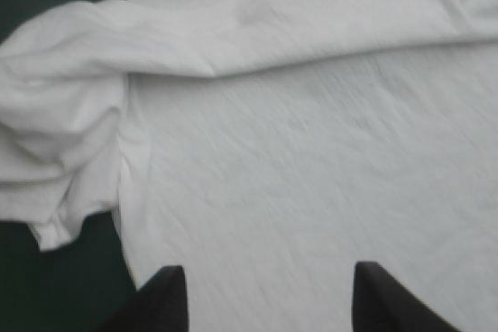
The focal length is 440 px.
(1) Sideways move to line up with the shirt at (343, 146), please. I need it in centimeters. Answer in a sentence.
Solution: The lateral shift required before the jaws line up with the shirt at (343, 146) is 6.2 cm to the right.
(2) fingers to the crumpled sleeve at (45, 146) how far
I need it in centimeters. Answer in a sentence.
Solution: The separation between the fingertips and the crumpled sleeve at (45, 146) measures 25.8 cm.
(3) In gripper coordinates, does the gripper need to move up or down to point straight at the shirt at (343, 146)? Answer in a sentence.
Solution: In the gripper's own frame, the vertical direction toward the shirt at (343, 146) is down.
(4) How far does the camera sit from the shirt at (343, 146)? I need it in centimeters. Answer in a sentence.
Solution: From the lens, the shirt at (343, 146) is about 35.8 cm away.
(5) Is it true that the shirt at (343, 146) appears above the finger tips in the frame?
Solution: Yes.
